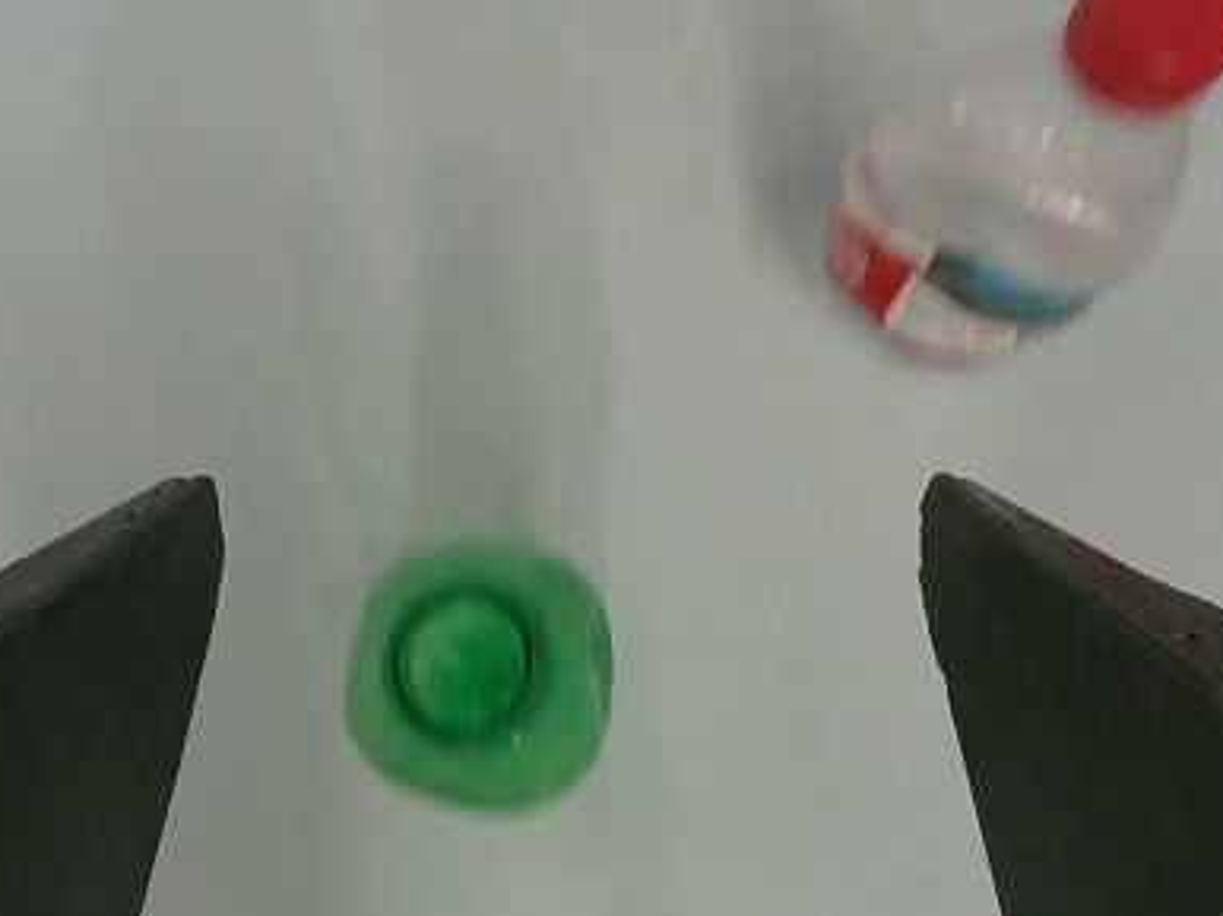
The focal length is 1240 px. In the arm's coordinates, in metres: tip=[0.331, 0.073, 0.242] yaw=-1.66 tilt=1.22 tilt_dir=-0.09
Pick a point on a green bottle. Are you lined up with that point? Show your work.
Green bottle: at (473, 676)
Going straight down, the gripper lands at: (573, 600)
Error right in the image ≈ -0.017 m
Error up in the image ≈ -0.015 m
Image right, in the arm's axes = (cos(yaw), sin(yaw)) = (cos(-1.66), sin(-1.66)) = (-0.089, -0.996)
Image up, in the arm's axes = (-sin(yaw), cos(yaw)) = (0.996, -0.089)
Move = error right × image right + error up × image up = -0.017 × (-0.089, -0.996) + (-0.015) × (0.996, -0.089) = (-0.013, 0.018) m
Goal = tip + move = (0.331, 0.073) + (-0.013, 0.018) = (0.318, 0.091) m
Length of the move = √((-0.013)² + 0.018²) = 0.022 m
Lined up (within 0.02 m)? 0.022 ≥ 0.02, so no
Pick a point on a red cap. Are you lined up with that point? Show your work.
Red cap: at (1154, 26)
Going straight down, the gripper lands at: (573, 600)
Error right in the image ≈ 0.113 m
Error up in the image ≈ 0.103 m
Image right, in the arm's axes = (cos(yaw), sin(yaw)) = (cos(-1.66), sin(-1.66)) = (-0.089, -0.996)
Image up, in the arm's axes = (-sin(yaw), cos(yaw)) = (0.996, -0.089)
Move = error right × image right + error up × image up = 0.113 × (-0.089, -0.996) + 0.103 × (0.996, -0.089) = (0.093, -0.122) m
Goal = tip + move = (0.331, 0.073) + (0.093, -0.122) = (0.424, -0.049) m
Length of the move = √(0.093² + (-0.122)²) = 0.153 m
Lined up (within 0.02 m)? 0.153 ≥ 0.02, so no
